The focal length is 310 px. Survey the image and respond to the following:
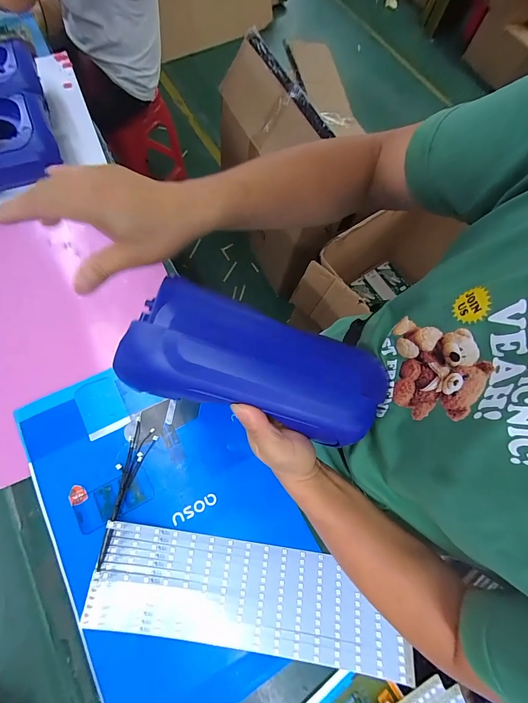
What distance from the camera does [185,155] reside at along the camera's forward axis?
1.584 meters

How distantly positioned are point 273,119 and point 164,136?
23.38 inches

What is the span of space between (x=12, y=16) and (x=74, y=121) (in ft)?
1.018

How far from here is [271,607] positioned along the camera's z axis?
43.3 cm

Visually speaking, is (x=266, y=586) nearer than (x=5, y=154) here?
Yes

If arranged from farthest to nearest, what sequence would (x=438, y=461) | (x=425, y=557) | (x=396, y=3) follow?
(x=396, y=3) > (x=425, y=557) > (x=438, y=461)

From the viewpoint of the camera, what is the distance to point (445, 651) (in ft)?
0.816

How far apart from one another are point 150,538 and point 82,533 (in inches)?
3.89

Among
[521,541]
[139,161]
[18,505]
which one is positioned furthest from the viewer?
[139,161]

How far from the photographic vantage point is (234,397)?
243 mm

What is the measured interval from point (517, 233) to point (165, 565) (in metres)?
0.542

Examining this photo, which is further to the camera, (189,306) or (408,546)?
(408,546)

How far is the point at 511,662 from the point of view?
19.9cm

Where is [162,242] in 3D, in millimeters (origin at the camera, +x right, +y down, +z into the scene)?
(-83, -87, 251)

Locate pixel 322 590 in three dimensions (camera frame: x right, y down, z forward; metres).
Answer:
(0.084, 0.353, 0.448)

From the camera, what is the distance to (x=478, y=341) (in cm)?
22.5

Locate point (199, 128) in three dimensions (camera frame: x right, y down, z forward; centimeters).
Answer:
(-37.2, -124.7, 178.3)

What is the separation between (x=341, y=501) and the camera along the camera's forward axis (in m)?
0.285

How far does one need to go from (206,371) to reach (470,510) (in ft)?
0.640

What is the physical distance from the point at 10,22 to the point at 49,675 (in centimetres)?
131.2

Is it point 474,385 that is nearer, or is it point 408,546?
point 474,385

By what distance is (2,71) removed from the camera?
0.606m

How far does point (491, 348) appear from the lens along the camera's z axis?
21.8 centimetres
